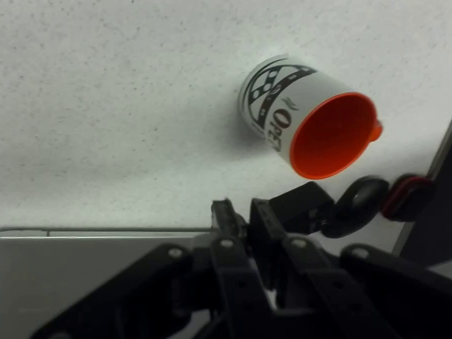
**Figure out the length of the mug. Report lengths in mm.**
Probably 124 millimetres.

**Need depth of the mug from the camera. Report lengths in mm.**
Close to 343 millimetres.

